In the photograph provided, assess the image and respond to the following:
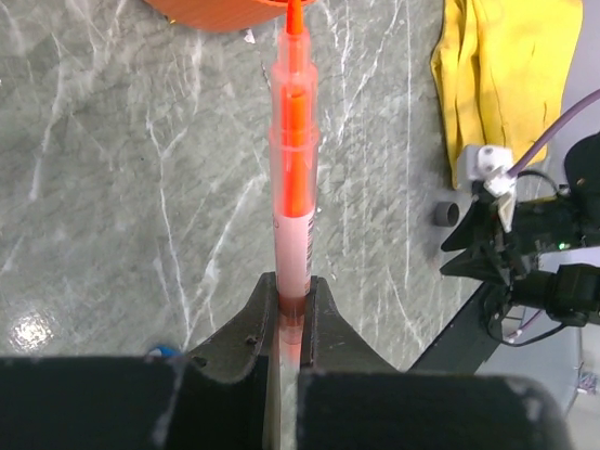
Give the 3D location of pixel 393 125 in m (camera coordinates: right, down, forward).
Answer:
(0.103, -0.109, 0.463)

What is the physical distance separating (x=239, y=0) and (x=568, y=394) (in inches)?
44.65

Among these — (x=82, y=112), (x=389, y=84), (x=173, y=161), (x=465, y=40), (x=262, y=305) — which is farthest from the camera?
(x=465, y=40)

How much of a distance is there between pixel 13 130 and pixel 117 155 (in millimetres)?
57

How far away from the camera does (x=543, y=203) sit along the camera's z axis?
1.334 feet

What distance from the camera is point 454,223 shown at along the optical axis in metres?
0.533

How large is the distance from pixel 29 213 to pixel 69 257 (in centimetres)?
3.5

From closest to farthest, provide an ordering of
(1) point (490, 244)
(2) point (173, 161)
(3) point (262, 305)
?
(3) point (262, 305) < (2) point (173, 161) < (1) point (490, 244)

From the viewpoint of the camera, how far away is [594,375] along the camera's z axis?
3.348 ft

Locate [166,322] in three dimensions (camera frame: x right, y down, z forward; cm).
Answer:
(-9.9, 7.2, 31.5)

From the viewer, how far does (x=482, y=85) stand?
1.713 feet

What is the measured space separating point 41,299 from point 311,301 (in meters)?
0.221

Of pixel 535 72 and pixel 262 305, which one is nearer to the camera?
pixel 262 305

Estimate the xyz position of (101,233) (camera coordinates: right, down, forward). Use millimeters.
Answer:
(-130, 6, 282)

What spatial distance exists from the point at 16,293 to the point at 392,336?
0.381 m

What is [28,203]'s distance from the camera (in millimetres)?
255

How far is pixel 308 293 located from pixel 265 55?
0.923 feet

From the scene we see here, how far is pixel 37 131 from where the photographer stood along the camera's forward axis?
0.255m

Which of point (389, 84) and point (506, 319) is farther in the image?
point (506, 319)

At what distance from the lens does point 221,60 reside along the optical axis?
0.325m

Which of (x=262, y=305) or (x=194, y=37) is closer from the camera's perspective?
(x=262, y=305)

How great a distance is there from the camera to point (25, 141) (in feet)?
0.824

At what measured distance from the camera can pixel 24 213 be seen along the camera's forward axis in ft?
0.831
